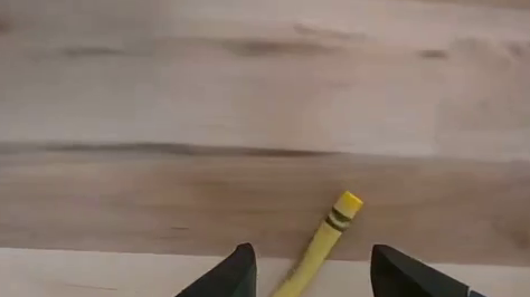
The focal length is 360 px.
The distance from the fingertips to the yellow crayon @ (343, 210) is 3.6 cm.
